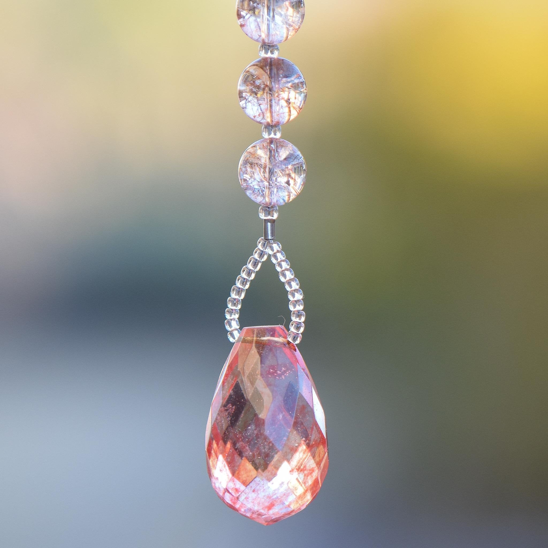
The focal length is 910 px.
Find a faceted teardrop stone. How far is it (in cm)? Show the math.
Pixel: (266, 429)
Opposite edges: (263, 327), (268, 524)
Size in pixels = √((268 - 263)² + (524 - 327)²) = 197 px
Physical size ≈ 2.8 cm
Depth = focal length · physical size / size in pixels = 910 · 2.8 / 197 = 12.9 cm
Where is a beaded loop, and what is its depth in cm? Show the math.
Pixel: (284, 277)
Opposite edges: (234, 342), (269, 241)
Size in pixels = √((269 - 234)² + (342 - 241)²) = 107 px
Physical size ≈ 1.5 cm
Depth = focal length · physical size / size in pixels = 910 · 1.5 / 107 = 12.8 cm
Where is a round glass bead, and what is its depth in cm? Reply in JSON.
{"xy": [271, 91], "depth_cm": 12.8}
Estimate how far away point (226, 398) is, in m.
0.13
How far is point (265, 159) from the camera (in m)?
0.13
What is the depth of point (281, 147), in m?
0.13
